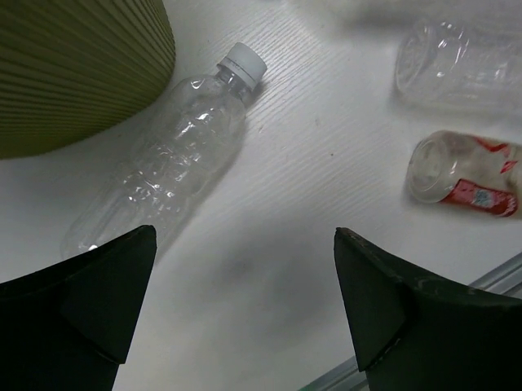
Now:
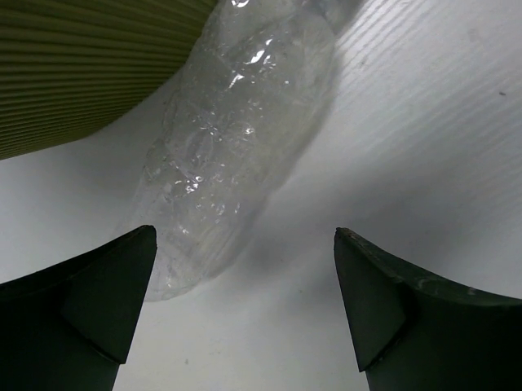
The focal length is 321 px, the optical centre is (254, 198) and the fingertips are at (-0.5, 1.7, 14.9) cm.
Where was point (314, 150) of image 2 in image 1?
[228, 178]
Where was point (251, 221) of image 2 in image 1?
[180, 226]
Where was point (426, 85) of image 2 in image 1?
[295, 146]
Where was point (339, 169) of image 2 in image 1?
[245, 192]
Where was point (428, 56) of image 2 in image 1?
[295, 130]
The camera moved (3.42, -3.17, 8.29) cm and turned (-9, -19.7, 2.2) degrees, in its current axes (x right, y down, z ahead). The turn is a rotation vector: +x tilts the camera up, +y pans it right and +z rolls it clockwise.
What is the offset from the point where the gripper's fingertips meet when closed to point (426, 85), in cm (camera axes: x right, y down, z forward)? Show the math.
Same point in image 1: (295, 146)
Lens distortion: small, but there's too little parallax to triangulate reliably
Estimated depth ≈ 15.6 cm
Right of the camera ≈ 8.5 cm
Down from the camera ≈ -5.6 cm
From the fingertips = (right, down, depth) - fingertips = (8.5, -5.6, 15.6) - (-0.5, 1.7, 14.9) = (9.0, -7.3, 0.7) cm
Between the fingers? no
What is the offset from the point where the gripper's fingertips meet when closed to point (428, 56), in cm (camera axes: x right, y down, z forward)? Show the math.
Same point in image 1: (295, 130)
Lens distortion: too large to triangulate
Estimated depth ≈ 15.2 cm
Right of the camera = (x - centre x) * depth / focal length = (428 - 254) * 15.2 / 321 = 8.2 cm
Down from the camera = (y - centre y) * depth / focal length = (56 - 198) * 15.2 / 321 = -6.7 cm
From the fingertips = (right, down, depth) - fingertips = (8.2, -6.7, 15.2) - (-0.5, 1.7, 14.9) = (8.7, -8.4, 0.3) cm
Between the fingers? no
